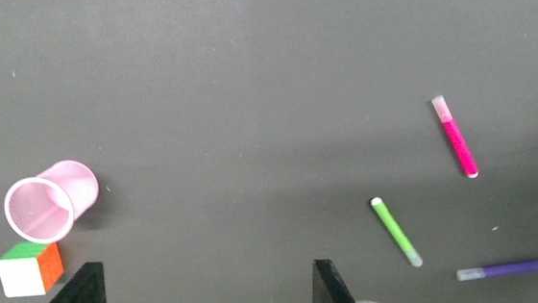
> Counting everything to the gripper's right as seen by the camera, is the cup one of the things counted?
no
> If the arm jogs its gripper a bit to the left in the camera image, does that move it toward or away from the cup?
toward
